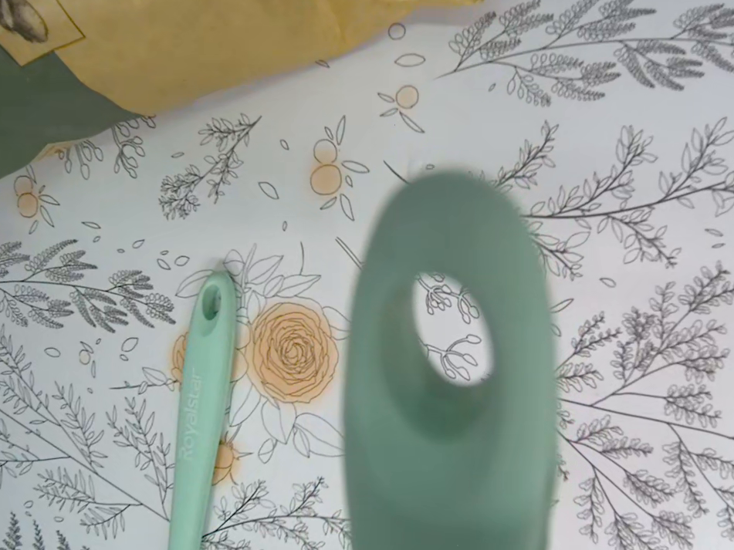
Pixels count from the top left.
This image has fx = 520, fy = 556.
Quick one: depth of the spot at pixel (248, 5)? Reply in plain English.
0.179 m or so.
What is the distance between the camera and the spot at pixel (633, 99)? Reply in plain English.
Approximately 0.178 m.
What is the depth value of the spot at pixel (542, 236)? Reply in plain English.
0.185 m.
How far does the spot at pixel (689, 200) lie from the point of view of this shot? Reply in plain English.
0.170 m.
